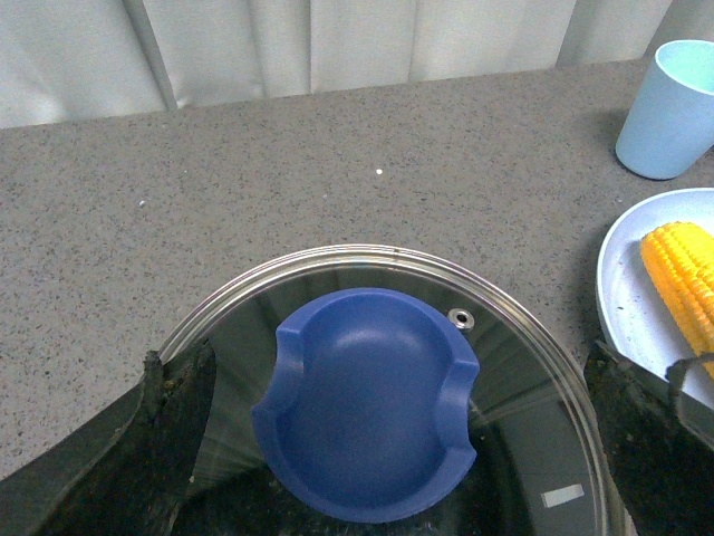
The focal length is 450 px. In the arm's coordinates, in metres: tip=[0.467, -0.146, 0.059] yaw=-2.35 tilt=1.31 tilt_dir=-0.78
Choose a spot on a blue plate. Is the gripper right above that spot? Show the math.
Blue plate: pixel (360, 427)
Going straight down, the gripper lands at: (397, 394)
Gap right in the picture ~ -0.009 m
Gap up in the picture ~ -0.008 m
Picture right, in the arm's axes = (cos(yaw), sin(yaw)) = (cos(-2.35), sin(-2.35)) = (-0.703, -0.711)
Picture up, in the arm's axes = (-sin(yaw), cos(yaw)) = (0.711, -0.703)
Move = gap right * picture right + gap up * picture up = -0.009 * (-0.703, -0.711) + (-0.008) * (0.711, -0.703) = (0.001, 0.012) m
New position = tip + move = (0.467, -0.146) + (0.001, 0.012) = (0.468, -0.134) m
Length of the move = sqrt(0.001**2 + 0.012**2) = 0.012 m
Lined up (within 0.02 m)? 0.012 < 0.02, so yes
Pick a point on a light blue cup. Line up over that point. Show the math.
Light blue cup: pixel (667, 131)
Going straight down, the gripper lands at: (397, 394)
Gap right in the picture ~ 0.221 m
Gap up in the picture ~ 0.250 m
Picture right, in the arm's axes = (cos(yaw), sin(yaw)) = (cos(-2.35), sin(-2.35)) = (-0.703, -0.711)
Picture up, in the arm's axes = (-sin(yaw), cos(yaw)) = (0.711, -0.703)
Move = gap right * picture right + gap up * picture up = 0.221 * (-0.703, -0.711) + 0.250 * (0.711, -0.703) = (0.022, -0.333) m
New position = tip + move = (0.467, -0.146) + (0.022, -0.333) = (0.489, -0.479) m
Length of the move = sqrt(0.022**2 + (-0.333)**2) = 0.334 m
Lined up before the move (within 0.02 m)? 0.334 >= 0.02, so no
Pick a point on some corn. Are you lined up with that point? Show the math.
Corn: pixel (677, 250)
Going straight down, the gripper lands at: (397, 394)
Gap right in the picture ~ 0.180 m
Gap up in the picture ~ 0.137 m
Picture right, in the arm's axes = (cos(yaw), sin(yaw)) = (cos(-2.35), sin(-2.35)) = (-0.703, -0.711)
Picture up, in the arm's axes = (-sin(yaw), cos(yaw)) = (0.711, -0.703)
Move = gap right * picture right + gap up * picture up = 0.180 * (-0.703, -0.711) + 0.137 * (0.711, -0.703) = (-0.029, -0.224) m
New position = tip + move = (0.467, -0.146) + (-0.029, -0.224) = (0.438, -0.370) m
Length of the move = sqrt((-0.029)**2 + (-0.224)**2) = 0.226 m
Lined up (within 0.02 m)? 0.226 >= 0.02, so no
